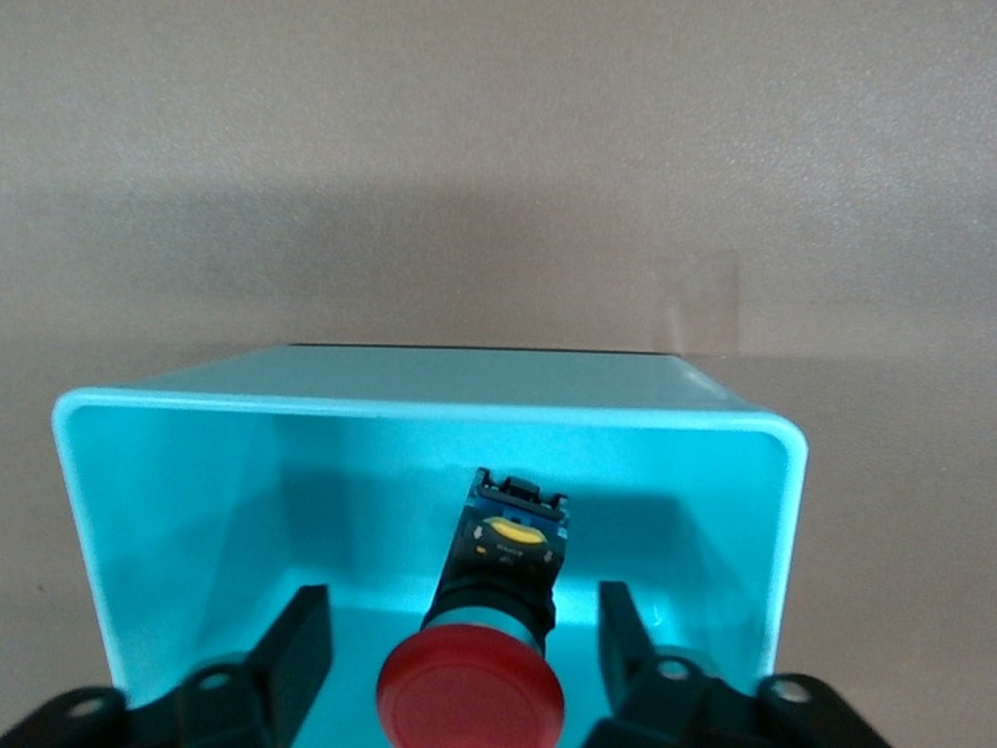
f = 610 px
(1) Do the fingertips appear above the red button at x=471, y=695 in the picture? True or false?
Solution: True.
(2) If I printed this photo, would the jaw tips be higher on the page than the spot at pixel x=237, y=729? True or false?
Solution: True.
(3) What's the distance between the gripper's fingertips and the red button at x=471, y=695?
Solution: Close to 4.8 cm.
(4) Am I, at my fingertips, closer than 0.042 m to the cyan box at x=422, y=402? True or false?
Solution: false
